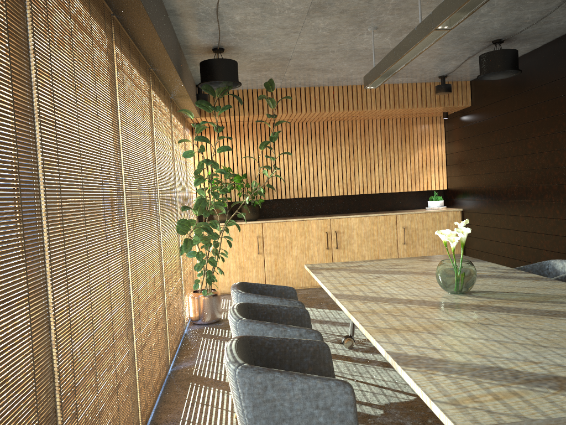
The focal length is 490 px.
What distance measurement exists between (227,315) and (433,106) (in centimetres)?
489

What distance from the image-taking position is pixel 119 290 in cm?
318

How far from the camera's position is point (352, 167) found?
9.47 metres

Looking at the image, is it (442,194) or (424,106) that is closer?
(424,106)

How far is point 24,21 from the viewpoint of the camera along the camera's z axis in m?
1.96

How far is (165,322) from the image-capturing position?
16.1 feet

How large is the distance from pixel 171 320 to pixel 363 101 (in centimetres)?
499

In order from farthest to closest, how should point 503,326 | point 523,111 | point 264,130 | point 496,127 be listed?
point 264,130 > point 496,127 > point 523,111 > point 503,326

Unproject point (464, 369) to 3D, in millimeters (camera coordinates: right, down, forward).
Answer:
(804, 694, 2170)

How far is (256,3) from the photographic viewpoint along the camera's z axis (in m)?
4.48

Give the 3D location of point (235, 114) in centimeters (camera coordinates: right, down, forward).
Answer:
(-78, -161, 811)

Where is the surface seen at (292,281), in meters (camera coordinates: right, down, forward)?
(0.16, 1.25, 8.82)

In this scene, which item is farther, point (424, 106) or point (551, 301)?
point (424, 106)

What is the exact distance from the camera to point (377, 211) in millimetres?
9744

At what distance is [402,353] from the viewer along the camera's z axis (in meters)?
2.43

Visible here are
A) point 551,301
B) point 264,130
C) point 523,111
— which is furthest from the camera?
point 264,130

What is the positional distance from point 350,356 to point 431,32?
3.24m

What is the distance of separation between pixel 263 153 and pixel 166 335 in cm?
507

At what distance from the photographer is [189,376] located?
4831 millimetres

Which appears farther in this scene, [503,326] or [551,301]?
[551,301]

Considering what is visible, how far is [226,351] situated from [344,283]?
1909 mm

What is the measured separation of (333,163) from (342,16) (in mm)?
4612

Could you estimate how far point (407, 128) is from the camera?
9.53 metres
